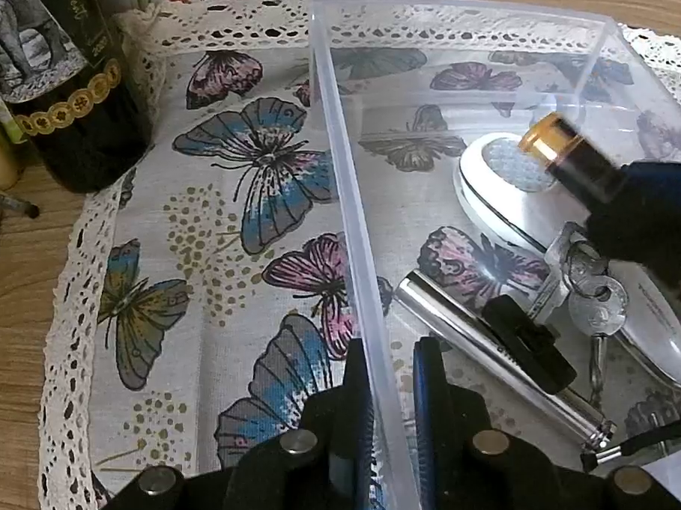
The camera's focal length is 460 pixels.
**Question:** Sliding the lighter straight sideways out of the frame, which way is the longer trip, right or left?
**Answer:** left

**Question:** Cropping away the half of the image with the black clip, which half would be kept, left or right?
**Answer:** left

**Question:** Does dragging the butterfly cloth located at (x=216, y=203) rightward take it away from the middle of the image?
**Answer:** no

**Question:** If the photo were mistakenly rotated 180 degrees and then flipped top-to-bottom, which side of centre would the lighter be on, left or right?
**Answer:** left

